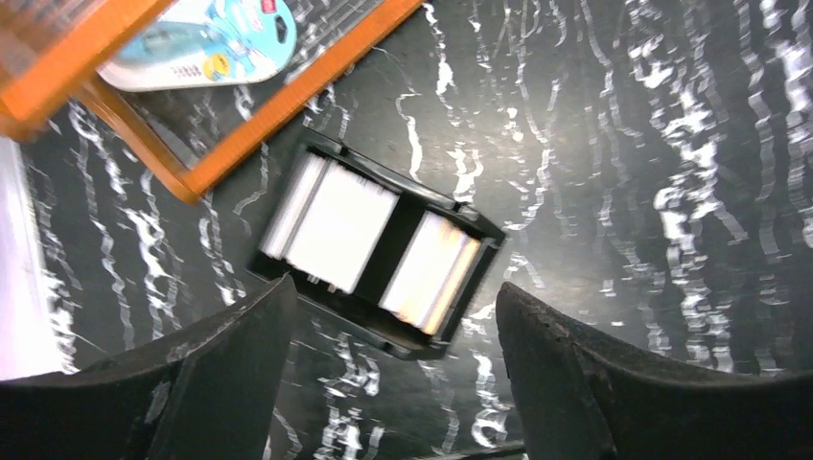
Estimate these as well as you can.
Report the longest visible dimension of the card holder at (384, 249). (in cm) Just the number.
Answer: 17.2
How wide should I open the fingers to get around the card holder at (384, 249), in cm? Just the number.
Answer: 11.5
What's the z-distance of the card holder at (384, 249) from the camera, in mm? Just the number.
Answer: 324
